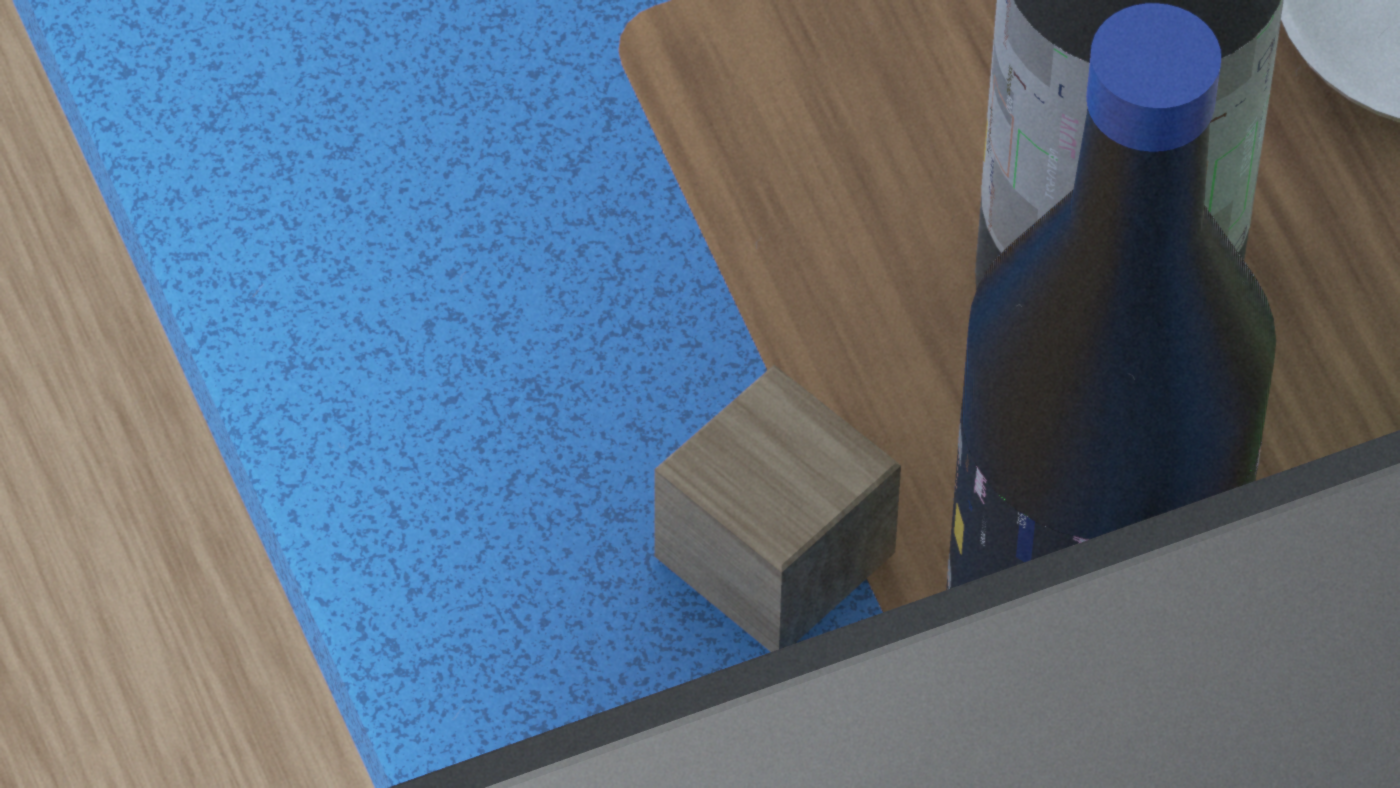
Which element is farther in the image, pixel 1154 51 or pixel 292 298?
pixel 292 298

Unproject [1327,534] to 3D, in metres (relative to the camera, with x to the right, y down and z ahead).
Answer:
(0.115, 0.026, 1.067)

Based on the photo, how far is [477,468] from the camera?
5.376ft

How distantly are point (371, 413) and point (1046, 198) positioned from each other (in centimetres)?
20.5

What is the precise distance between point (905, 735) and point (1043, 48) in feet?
1.64

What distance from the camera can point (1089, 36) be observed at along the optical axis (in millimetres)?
1521

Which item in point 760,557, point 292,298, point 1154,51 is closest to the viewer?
point 1154,51

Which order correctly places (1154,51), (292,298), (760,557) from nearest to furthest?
1. (1154,51)
2. (760,557)
3. (292,298)

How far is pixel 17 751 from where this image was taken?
264.5 centimetres

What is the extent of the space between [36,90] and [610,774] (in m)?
1.85

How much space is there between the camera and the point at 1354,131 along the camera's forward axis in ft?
5.59

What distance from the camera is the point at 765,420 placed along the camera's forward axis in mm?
1591

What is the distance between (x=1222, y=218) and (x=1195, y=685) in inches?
20.42

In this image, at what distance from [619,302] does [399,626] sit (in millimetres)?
124

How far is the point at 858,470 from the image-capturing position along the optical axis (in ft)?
5.19

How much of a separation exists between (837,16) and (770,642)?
0.22m

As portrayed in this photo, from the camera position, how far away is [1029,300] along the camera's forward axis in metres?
1.41

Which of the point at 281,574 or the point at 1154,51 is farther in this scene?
the point at 281,574

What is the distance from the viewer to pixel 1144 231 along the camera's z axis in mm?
1376

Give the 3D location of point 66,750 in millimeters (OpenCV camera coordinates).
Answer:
(-287, 161, 2646)

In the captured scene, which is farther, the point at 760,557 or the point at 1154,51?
the point at 760,557

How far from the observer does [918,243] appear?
1.68m

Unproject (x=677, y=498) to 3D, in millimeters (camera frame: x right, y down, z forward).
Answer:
(-6, 28, 1584)
